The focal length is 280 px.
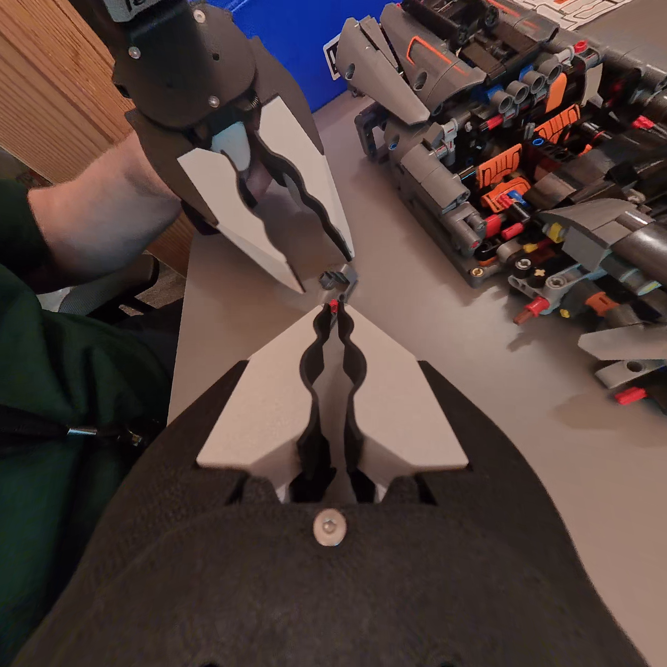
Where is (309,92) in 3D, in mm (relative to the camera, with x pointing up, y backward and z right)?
(265, -307, -26)

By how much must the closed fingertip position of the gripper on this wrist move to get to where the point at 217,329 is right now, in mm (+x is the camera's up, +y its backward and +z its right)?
(-11, -84, -98)

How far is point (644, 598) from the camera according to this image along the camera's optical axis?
96 mm

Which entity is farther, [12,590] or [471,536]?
[12,590]

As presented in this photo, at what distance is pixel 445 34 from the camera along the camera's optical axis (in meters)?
0.159

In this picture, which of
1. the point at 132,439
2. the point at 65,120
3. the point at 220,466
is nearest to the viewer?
the point at 220,466

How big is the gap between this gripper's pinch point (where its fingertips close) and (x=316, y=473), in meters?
0.093

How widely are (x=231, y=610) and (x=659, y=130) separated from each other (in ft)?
0.732

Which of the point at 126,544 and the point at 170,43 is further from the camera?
the point at 170,43

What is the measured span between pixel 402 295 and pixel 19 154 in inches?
25.54

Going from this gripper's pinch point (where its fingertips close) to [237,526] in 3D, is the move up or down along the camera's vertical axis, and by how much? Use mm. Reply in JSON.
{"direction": "down", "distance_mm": 49}

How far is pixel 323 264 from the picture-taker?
221 mm

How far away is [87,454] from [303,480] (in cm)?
15.4

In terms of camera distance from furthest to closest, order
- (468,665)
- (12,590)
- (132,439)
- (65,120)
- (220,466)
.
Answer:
(65,120), (132,439), (12,590), (220,466), (468,665)

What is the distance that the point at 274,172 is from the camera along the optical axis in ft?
0.689

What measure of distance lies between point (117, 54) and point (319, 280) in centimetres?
16.3

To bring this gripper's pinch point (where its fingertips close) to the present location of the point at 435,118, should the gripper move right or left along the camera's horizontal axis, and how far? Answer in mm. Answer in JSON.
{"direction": "right", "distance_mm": 62}

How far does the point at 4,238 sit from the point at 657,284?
44.7 cm

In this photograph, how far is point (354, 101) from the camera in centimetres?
30.3

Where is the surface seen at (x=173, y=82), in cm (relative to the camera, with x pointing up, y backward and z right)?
(13.7, -15.3, -8.7)

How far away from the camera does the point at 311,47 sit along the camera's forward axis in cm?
27.5

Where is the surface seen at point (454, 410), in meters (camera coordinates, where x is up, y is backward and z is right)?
(-0.021, -0.077, 0.033)

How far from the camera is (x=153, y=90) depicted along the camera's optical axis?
0.151 m

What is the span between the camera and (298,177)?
0.582 ft

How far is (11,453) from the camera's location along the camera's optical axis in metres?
0.162

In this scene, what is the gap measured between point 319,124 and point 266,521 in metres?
0.373
